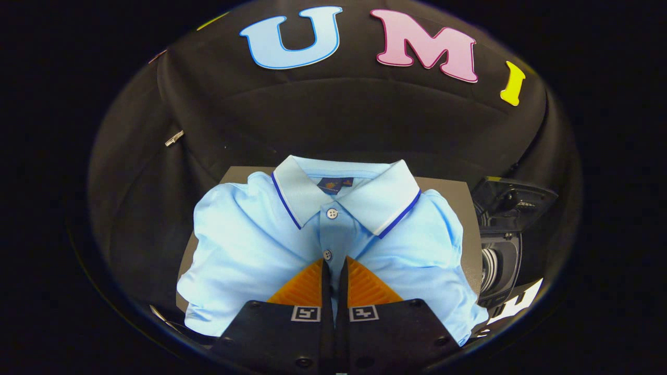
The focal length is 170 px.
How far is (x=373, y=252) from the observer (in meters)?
0.14

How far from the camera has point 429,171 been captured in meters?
0.75

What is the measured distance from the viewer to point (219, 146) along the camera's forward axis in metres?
0.68

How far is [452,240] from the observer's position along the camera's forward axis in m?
0.14

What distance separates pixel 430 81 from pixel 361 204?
22.32 inches

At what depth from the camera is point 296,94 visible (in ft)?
1.59

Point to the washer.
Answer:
(502, 244)

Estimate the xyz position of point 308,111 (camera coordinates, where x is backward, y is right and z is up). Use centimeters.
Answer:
(-55.2, -10.7, 35.1)

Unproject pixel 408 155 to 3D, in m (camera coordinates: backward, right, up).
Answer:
(-0.696, 0.314, 0.197)

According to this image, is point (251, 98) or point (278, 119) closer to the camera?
point (251, 98)

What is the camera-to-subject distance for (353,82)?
437 mm

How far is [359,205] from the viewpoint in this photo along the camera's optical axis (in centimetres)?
15.9

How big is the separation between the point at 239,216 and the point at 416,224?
0.18 m

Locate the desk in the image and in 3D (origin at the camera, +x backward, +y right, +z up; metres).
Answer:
(448, 190), at (-0.199, 0.153, 0.007)

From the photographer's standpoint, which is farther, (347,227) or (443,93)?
(443,93)

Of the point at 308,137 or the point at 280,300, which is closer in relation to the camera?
the point at 280,300

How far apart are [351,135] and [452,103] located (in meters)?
0.44

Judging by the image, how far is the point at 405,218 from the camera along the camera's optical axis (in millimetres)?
151

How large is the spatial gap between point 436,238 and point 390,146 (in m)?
0.61

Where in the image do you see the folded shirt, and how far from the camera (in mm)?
(250, 244), 145 mm
